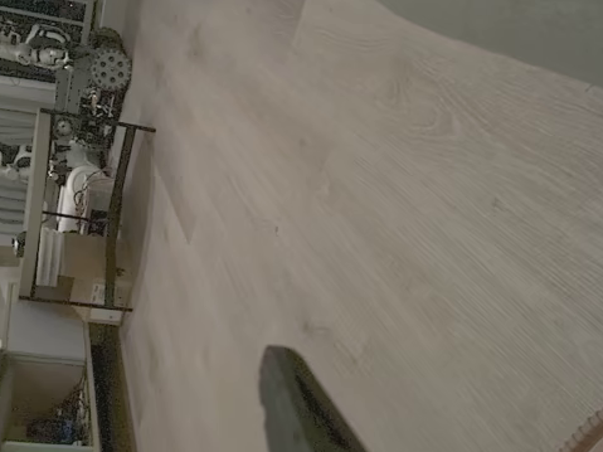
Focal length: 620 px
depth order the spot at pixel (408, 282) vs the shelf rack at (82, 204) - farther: shelf rack at (82, 204)
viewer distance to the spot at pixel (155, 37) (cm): 258
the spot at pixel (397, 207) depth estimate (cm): 91
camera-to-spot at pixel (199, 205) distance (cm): 175
